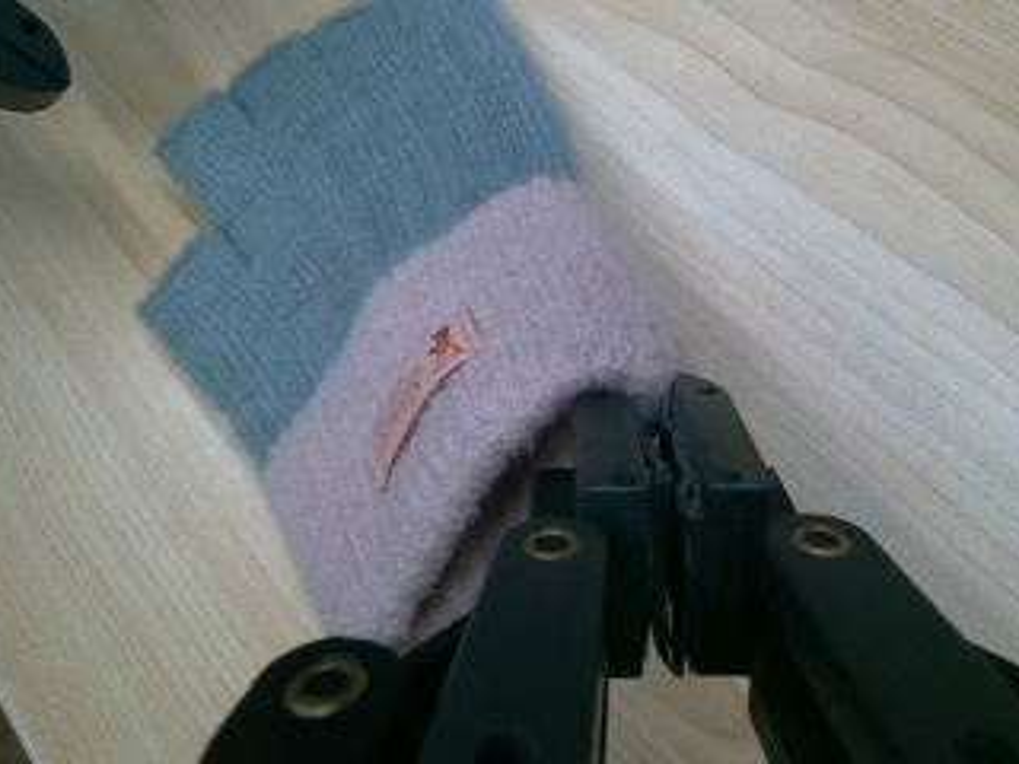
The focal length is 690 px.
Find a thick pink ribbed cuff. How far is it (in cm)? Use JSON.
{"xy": [581, 294], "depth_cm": 11.7}
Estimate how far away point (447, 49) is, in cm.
17.6
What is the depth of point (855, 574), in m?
0.067
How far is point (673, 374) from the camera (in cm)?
11.4
